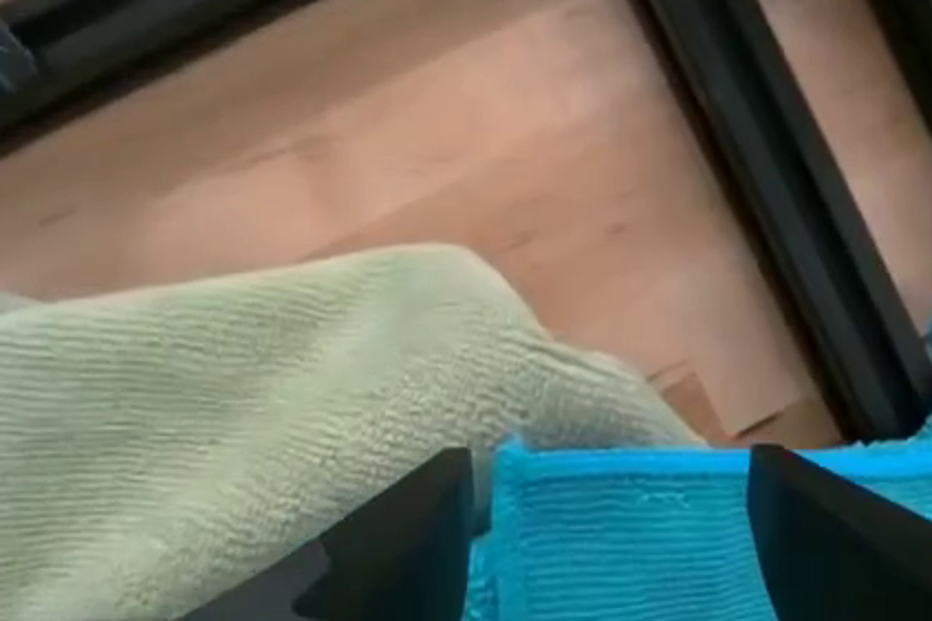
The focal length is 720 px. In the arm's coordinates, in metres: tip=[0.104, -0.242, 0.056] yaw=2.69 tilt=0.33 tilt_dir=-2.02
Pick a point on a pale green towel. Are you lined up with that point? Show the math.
Pale green towel: pixel (186, 417)
Going straight down, the gripper lands at: (606, 449)
Error right in the image ≈ -0.087 m
Error up in the image ≈ 0.005 m
Image right, in the arm's axes = (cos(yaw), sin(yaw)) = (cos(2.69), sin(2.69)) = (-0.900, 0.436)
Image up, in the arm's axes = (-sin(yaw), cos(yaw)) = (-0.436, -0.900)
Move = error right * image right + error up * image up = -0.087 * (-0.900, 0.436) + 0.005 * (-0.436, -0.900) = (0.076, -0.042) m
Target = tip + move = (0.104, -0.242) + (0.076, -0.042) = (0.180, -0.284) m
Distance to move = sqrt(0.076^2 + (-0.042)^2) = 0.087 m
Lined up (within 0.02 m)? 0.087 >= 0.02, so no
